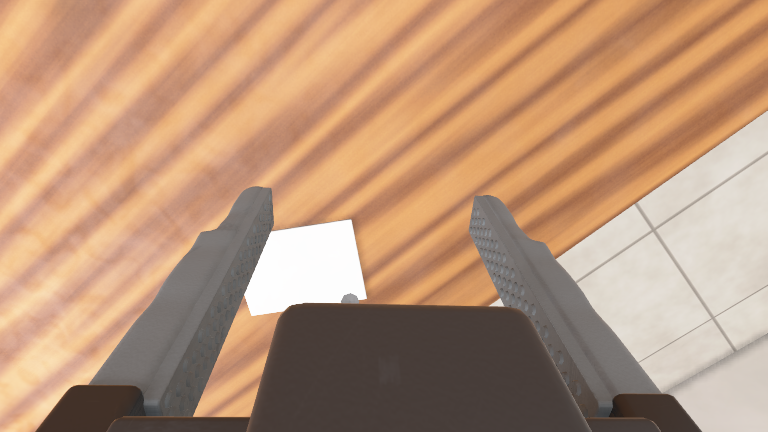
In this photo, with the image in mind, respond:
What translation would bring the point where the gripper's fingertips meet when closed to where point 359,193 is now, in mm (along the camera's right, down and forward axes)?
(-18, -18, 206)

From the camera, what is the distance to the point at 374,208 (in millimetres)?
381

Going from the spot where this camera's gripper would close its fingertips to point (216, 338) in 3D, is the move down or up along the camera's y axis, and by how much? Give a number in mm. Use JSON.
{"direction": "down", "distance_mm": 33}

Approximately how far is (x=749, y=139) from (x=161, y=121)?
1.62 metres

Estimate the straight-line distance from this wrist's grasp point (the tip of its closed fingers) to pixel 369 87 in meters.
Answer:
0.20

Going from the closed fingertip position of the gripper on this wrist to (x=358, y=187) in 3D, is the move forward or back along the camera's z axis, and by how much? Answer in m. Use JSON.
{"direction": "forward", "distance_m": 0.204}

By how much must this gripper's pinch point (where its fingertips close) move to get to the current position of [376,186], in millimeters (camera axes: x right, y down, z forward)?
(-3, -24, 204)

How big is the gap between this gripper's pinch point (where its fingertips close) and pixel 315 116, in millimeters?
202

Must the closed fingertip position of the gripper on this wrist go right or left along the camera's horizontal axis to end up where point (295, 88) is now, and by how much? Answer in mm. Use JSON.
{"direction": "left", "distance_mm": 68}

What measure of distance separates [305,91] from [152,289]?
250 millimetres

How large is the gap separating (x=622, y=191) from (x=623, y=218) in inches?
44.62

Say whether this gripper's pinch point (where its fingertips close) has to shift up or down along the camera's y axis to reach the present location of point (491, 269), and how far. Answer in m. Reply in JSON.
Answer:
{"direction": "down", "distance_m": 0.021}

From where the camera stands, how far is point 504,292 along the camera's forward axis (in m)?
0.13

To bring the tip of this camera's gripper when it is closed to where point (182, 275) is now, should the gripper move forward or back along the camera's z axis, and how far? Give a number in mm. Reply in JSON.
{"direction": "back", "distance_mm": 63}

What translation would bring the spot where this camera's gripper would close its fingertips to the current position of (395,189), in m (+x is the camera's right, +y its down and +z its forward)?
(0.015, -0.022, 0.206)

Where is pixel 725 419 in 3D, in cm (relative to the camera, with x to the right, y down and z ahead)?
(124.0, 73.9, 149.0)

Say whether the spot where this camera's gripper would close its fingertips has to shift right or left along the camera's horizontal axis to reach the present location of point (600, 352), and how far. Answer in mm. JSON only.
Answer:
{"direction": "right", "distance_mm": 51}

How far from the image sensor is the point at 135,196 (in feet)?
1.20

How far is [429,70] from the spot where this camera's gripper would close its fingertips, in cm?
20.7

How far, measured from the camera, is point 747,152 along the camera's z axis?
4.224 feet
